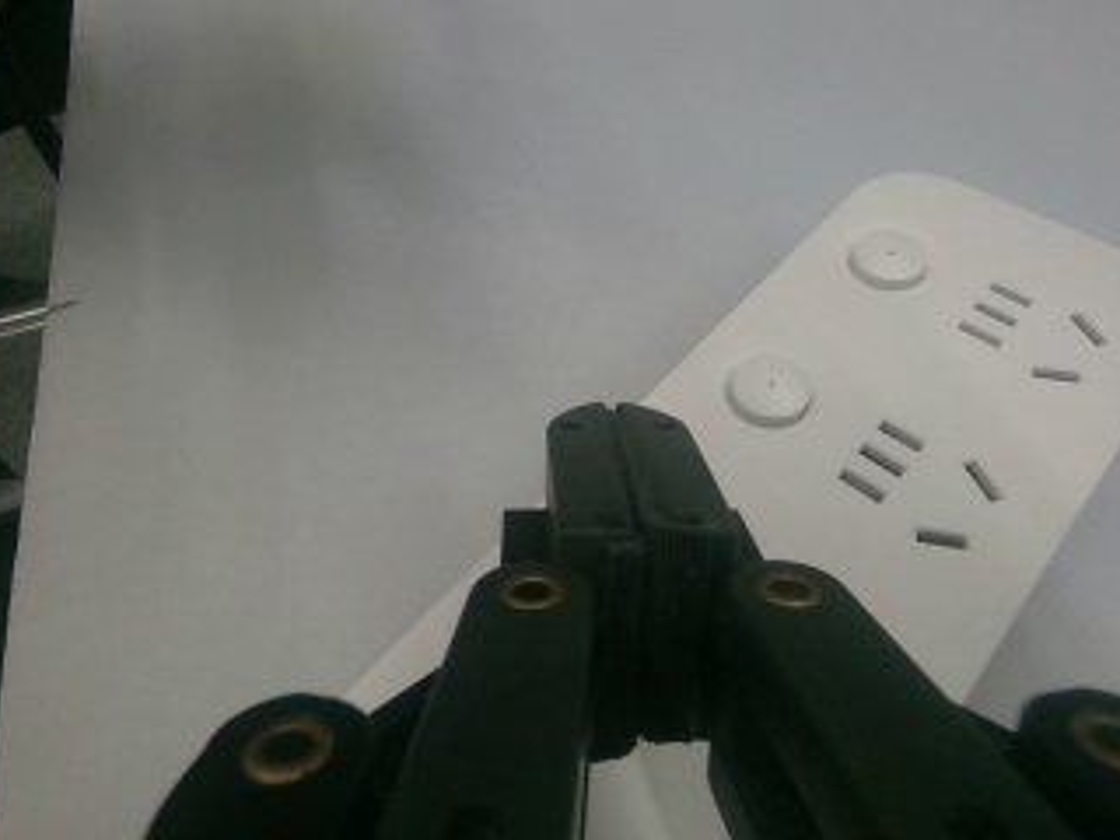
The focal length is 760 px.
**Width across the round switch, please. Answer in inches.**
0.6 in

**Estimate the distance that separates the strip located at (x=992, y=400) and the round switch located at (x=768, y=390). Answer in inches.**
1.5 in

